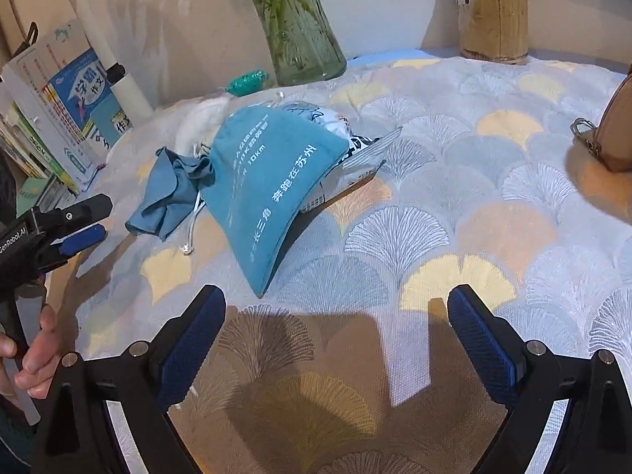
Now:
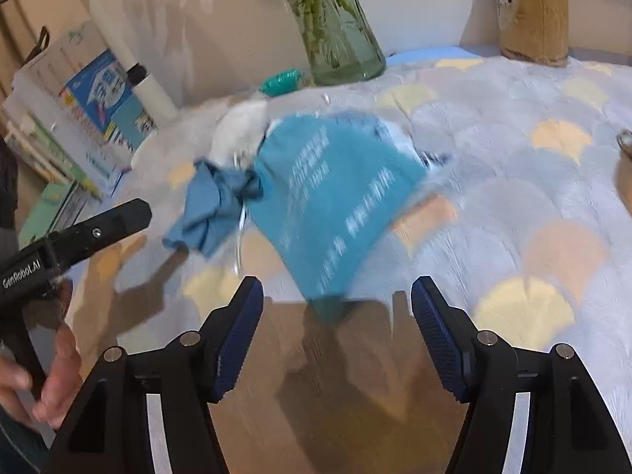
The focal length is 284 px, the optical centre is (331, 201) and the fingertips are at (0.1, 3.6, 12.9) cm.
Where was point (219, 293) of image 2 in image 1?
[170, 268]
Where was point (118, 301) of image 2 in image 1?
[85, 282]
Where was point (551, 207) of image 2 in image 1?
[493, 189]
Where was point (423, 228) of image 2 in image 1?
[357, 208]
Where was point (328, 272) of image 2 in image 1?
[257, 240]
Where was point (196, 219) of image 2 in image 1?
[154, 203]
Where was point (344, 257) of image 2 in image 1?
[269, 223]
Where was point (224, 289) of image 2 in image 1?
[174, 265]
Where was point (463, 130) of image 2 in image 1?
[409, 121]
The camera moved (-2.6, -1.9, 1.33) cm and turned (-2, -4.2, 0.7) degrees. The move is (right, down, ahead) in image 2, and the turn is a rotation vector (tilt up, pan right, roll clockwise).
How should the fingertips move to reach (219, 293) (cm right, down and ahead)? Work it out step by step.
In image 1: (170, 268)
Lens distortion: large, but it has little effect on this depth
Corrected for the turn = (170, 268) rotated by (2, 4.2, -0.7) degrees = (198, 257)
Disparity in y = 257 - 293 = -36 px
Pixels from centre = 257 - 201 = 56 px
Depth = (focal length · move down - pixels from centre · move ahead) / disparity = (284 · (-1.9) - 56 · 1.33) / (-36) = (-539.6 - 74.48) / (-36) = -614.08 / (-36) = 17.1 cm
Right of the camera ≈ -7.4 cm
Down from the camera ≈ 6.1 cm
From the fingertips = (right, down, depth) - fingertips = (-7.4, 6.1, 17.1) - (0.1, 3.6, 12.9) = (-7.5, 2.5, 4.2) cm
Would the fingertips close on that exact spot? no
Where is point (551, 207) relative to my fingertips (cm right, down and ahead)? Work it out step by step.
In image 1: (493, 189)
Lens distortion: too large to triangulate
Depth by eye ≈ 15.2 cm
Right of the camera ≈ 15.1 cm
Down from the camera ≈ 0.5 cm
From the fingertips = (right, down, depth) - fingertips = (15.1, 0.5, 15.2) - (0.1, 3.6, 12.9) = (15.0, -3.1, 2.3) cm
Would the fingertips close on that exact spot? no
